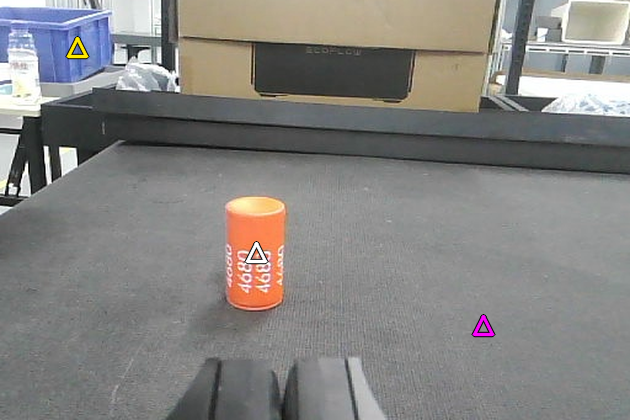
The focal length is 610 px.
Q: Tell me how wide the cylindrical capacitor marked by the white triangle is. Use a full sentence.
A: The estimated width of the cylindrical capacitor marked by the white triangle is 1.7 inches.
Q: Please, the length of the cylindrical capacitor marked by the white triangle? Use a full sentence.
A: The estimated length of the cylindrical capacitor marked by the white triangle is 3.4 inches.
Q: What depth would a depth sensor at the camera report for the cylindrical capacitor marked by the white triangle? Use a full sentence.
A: The distance from the camera to the cylindrical capacitor marked by the white triangle is 17.5 inches.
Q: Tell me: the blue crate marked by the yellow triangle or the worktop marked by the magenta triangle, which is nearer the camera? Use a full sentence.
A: Of the blue crate marked by the yellow triangle and the worktop marked by the magenta triangle, nearest the camera position is the worktop.
